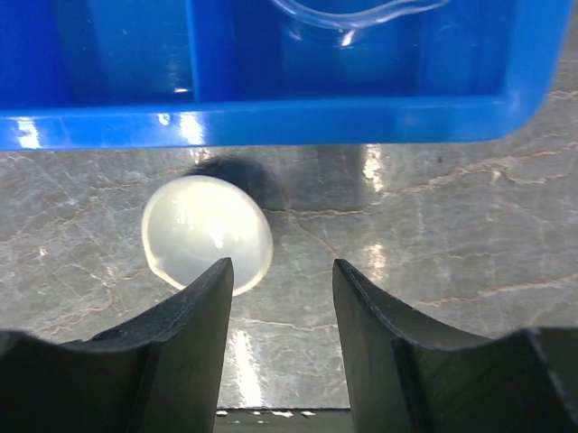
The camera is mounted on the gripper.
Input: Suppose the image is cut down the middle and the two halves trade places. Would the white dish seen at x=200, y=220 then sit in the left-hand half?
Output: no
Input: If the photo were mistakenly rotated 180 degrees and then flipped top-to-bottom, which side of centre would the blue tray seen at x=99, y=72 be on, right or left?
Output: right
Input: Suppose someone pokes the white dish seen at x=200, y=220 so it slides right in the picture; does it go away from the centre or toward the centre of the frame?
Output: toward the centre
